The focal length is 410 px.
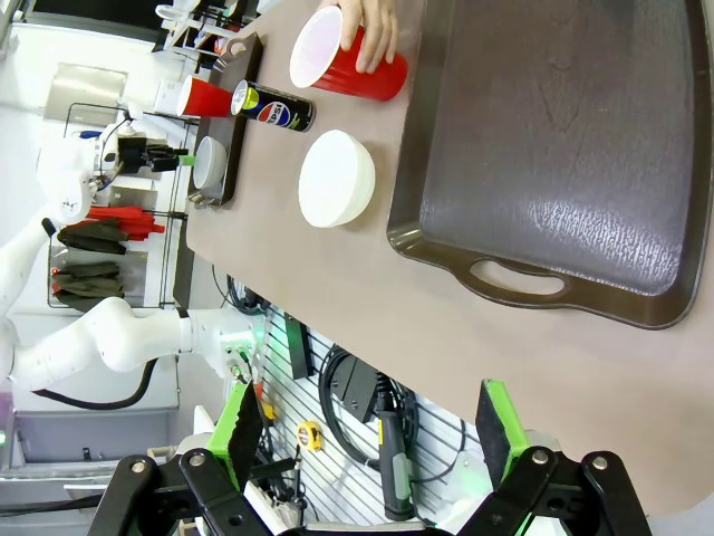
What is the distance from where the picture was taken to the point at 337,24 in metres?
0.380

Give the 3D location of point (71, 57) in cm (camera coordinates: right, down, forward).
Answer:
(-294.0, -222.1, 290.6)

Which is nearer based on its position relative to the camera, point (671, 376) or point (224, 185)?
point (671, 376)

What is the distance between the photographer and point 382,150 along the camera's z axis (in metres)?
0.453

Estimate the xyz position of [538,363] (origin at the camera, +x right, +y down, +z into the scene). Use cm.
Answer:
(14.1, 6.9, 29.9)

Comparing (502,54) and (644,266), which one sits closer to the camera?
(644,266)

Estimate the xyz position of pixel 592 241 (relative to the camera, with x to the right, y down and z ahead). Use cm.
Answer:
(17.0, -2.6, 26.6)

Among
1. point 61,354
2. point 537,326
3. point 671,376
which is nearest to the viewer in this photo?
point 671,376

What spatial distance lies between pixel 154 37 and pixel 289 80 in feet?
12.994

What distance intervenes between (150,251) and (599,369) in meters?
4.485

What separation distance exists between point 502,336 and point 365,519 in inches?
21.91

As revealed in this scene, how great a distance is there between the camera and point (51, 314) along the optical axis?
357.7 cm

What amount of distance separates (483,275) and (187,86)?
2.465 feet

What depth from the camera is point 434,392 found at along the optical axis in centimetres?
38.1

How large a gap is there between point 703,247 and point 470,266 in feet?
0.631

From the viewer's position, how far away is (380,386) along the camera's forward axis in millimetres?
597

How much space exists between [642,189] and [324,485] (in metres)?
0.794

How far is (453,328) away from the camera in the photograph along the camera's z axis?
36.8cm

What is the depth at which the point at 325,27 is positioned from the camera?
0.396 m

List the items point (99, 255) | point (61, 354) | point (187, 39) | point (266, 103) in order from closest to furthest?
1. point (266, 103)
2. point (61, 354)
3. point (187, 39)
4. point (99, 255)

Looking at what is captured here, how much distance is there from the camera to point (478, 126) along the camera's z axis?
13.61 inches

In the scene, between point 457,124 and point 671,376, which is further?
point 457,124

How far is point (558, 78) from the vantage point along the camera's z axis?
11.05 inches
